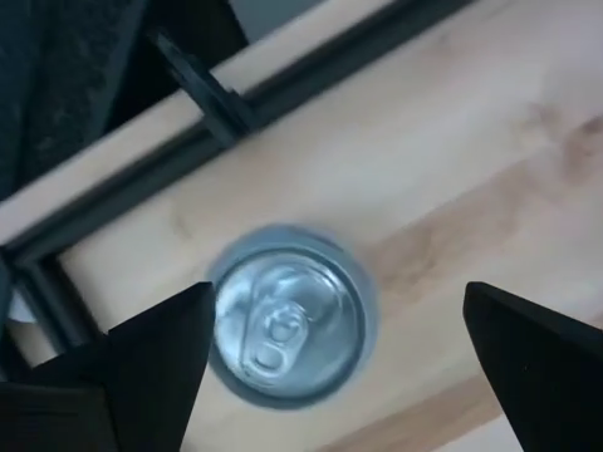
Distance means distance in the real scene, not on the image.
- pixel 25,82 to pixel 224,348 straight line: 45.0 centimeters
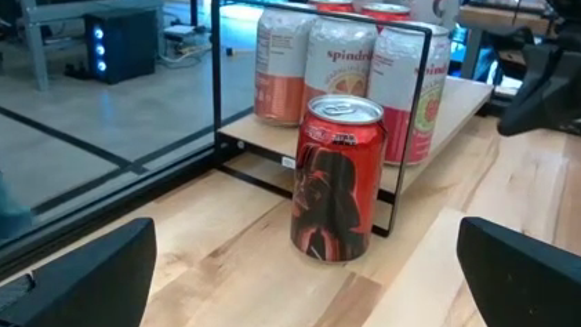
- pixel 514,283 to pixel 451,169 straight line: 46.5 centimeters
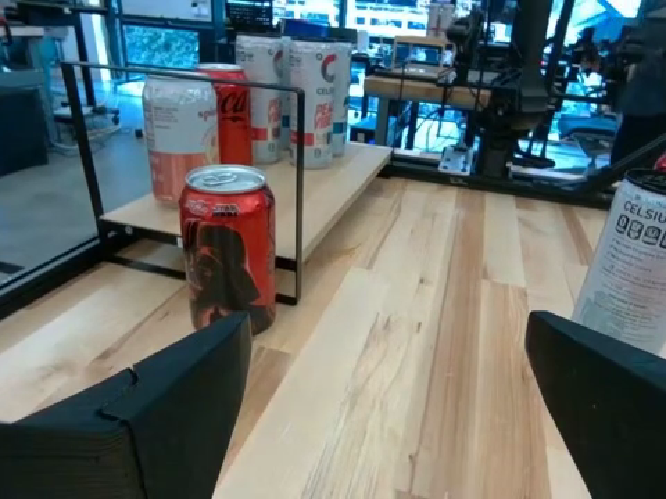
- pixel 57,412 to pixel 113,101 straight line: 427.3 centimeters
